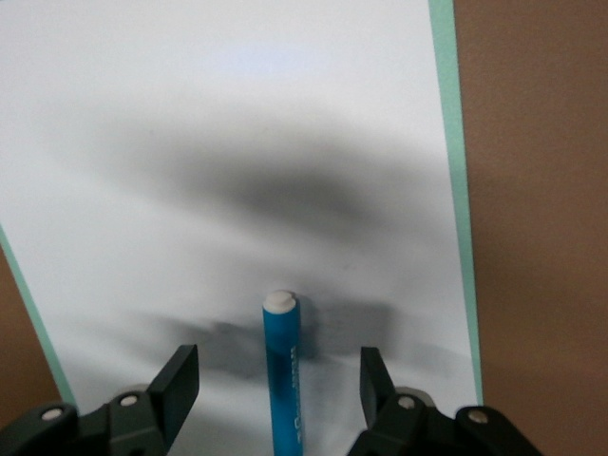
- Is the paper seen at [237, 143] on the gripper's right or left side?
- Going by the photo, left.
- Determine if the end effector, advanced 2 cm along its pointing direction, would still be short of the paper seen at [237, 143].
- No.
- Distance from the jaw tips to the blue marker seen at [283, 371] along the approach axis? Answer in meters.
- 0.009 m forward.
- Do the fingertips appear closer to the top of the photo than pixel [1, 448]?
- Yes.
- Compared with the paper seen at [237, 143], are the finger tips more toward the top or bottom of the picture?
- The finger tips are closer to the bottom edge than the paper seen at [237, 143].
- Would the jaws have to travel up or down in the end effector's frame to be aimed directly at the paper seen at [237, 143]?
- It's up in the gripper's frame.
